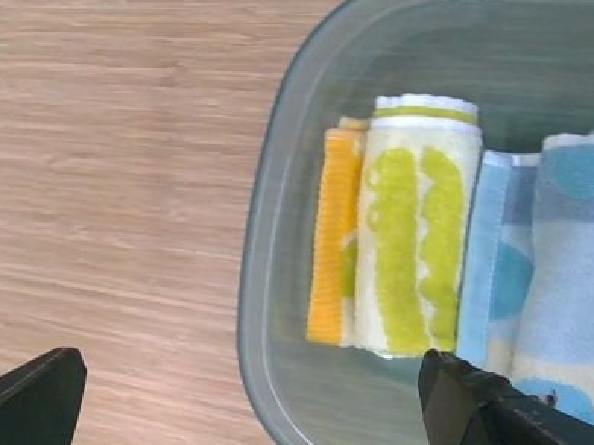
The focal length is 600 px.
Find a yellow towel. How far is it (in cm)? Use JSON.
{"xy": [336, 245], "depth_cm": 31.9}
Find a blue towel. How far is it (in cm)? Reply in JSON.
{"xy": [497, 271], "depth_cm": 30.3}
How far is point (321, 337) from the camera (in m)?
0.330
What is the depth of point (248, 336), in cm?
30.2
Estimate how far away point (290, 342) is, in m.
0.377
